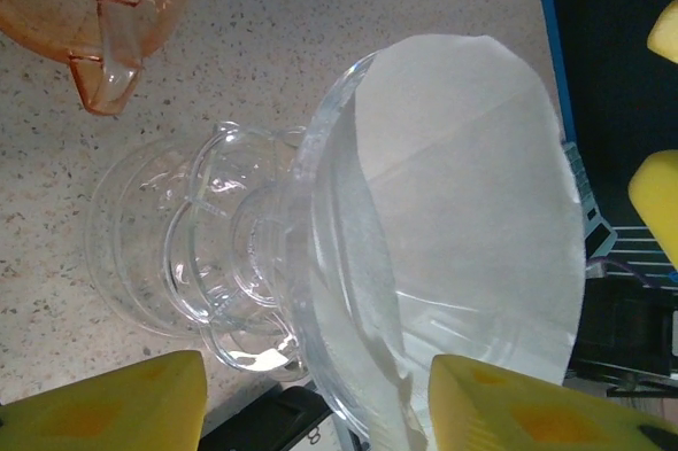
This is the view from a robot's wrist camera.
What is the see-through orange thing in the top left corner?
It is a translucent orange vessel with a handle, like a jug or cup.
What would it take, sideways and vertically, for the arm to point at the white paper filter at x=460, y=168 (m)?
0.044 m to the right, 0.022 m up
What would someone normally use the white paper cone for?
Filtering coffee
So how far away from us is the white paper filter at x=460, y=168 in this picture (m)?
0.139 m
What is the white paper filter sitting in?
A clear coffee dripper
